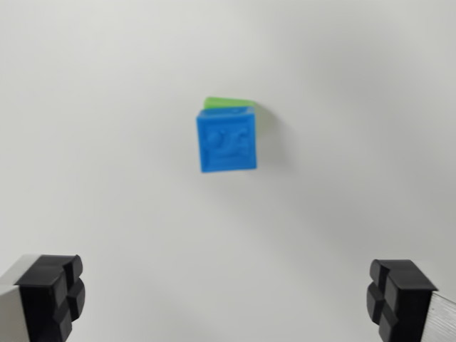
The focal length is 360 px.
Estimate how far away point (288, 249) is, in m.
0.479
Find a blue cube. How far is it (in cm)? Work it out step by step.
Pixel: (225, 128)
Opposite edges: (199, 141), (254, 137)
Size in the image = √((254 - 199)² + (141 - 137)²) = 55 px
Actual size ≈ 5.1 cm
Depth = focal length · actual size / size in the image = 360 · 5.1 / 55 = 33.4 cm
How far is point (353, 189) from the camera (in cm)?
45.5
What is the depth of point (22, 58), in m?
0.412
